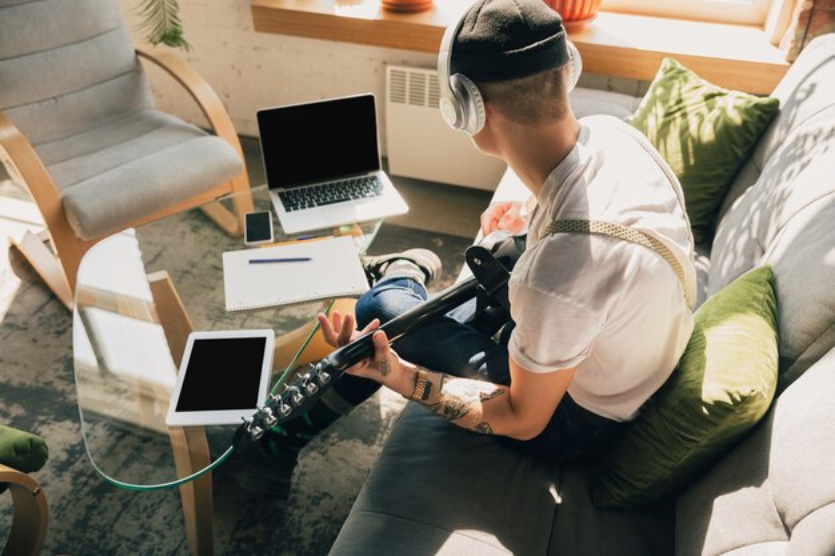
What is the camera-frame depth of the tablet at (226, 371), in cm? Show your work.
Edges: (177, 376), (271, 376)
Physical size across the view ≈ 20.0 cm
Size in pixels = 271 - 177 = 94 px
Focal length ≈ 650 px
Distance = focal length * physical size / size in pixels = 650 * 20.0 / 94 = 138.3 cm
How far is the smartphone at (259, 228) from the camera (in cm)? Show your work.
Edges: (259, 211), (258, 244)
Physical size across the view ≈ 9.3 cm
Size in pixels = sqrt((259 - 258)^2 + (244 - 211)^2) = 33 px
Distance = focal length * physical size / size in pixels = 650 * 9.3 / 33 = 183.2 cm
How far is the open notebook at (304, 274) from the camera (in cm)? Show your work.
Edges: (223, 283), (363, 265)
Physical size across the view ≈ 36.2 cm
Size in pixels = sqrt((363 - 223)^2 + (283 - 265)^2) = 141 px
Distance = focal length * physical size / size in pixels = 650 * 36.2 / 141 = 166.9 cm
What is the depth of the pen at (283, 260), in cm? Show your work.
Edges: (248, 261), (311, 259)
Physical size across the view ≈ 16.5 cm
Size in pixels = sqrt((311 - 248)^2 + (261 - 259)^2) = 63 px
Distance = focal length * physical size / size in pixels = 650 * 16.5 / 63 = 170.2 cm
